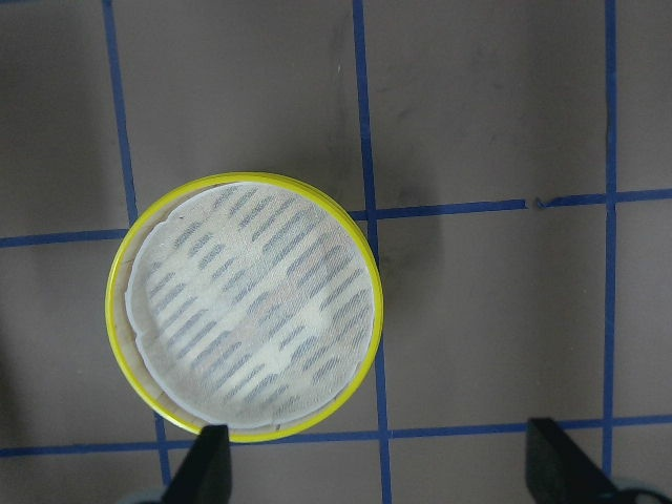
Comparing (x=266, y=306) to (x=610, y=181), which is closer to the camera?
(x=266, y=306)

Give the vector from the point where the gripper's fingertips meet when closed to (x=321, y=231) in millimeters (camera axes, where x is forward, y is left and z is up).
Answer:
(246, 28, 75)

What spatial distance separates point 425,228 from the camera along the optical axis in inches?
19.34

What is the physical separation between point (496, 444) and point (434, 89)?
377 millimetres

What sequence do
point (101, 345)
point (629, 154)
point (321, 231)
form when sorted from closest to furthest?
1. point (321, 231)
2. point (629, 154)
3. point (101, 345)

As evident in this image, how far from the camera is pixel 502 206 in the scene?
486 mm

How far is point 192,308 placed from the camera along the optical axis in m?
0.420

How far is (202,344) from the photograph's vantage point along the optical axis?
42.4cm

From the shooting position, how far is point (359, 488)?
53.6cm

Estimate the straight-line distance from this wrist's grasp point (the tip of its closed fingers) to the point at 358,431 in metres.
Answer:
0.391

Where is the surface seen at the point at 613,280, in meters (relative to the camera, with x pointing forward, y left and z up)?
(0.493, -0.276, -0.033)

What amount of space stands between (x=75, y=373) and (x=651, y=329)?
2.011 feet

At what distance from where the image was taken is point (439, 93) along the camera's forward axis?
0.472 m

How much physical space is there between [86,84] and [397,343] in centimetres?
41.0

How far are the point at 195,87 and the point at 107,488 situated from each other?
1.485 ft

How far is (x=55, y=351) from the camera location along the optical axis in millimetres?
524

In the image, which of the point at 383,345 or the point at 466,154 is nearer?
the point at 466,154

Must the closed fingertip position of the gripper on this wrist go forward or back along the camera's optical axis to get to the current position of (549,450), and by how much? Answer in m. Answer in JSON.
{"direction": "back", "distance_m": 0.031}

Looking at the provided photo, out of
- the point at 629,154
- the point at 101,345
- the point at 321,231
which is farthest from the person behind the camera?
the point at 101,345

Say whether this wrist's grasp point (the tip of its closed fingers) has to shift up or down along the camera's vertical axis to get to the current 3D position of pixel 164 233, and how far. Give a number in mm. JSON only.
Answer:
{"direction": "up", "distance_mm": 73}

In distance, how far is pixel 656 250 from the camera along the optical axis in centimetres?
48.7

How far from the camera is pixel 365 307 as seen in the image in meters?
0.412

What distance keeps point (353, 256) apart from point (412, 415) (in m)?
0.217

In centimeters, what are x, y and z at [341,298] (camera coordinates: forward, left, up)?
(41.3, 0.1, -4.2)

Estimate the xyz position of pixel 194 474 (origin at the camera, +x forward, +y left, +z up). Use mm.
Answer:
(116, 35, -54)

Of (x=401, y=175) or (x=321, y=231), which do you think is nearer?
(x=321, y=231)

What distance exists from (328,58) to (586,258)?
0.326 meters
